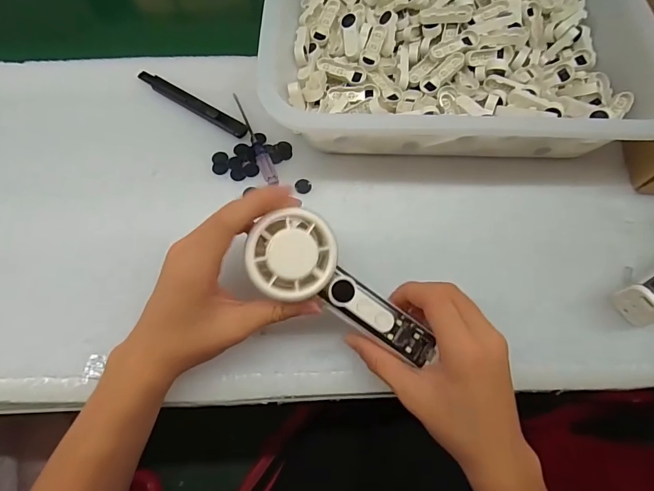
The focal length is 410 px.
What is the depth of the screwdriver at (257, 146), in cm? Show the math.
Edges: (235, 93), (273, 185)
Physical size across the view ~ 9.7 cm
Apparent size = sqrt((273 - 235)**2 + (185 - 93)**2) = 100 px
Distance from the camera = focal length * physical size / apparent size = 410 * 9.7 / 100 = 39.8 cm
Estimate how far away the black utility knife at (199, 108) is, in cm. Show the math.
Edges: (138, 74), (246, 133)
Physical size across the view ~ 12.5 cm
Apparent size = sqrt((246 - 138)**2 + (133 - 74)**2) = 123 px
Distance from the camera = focal length * physical size / apparent size = 410 * 12.5 / 123 = 41.7 cm
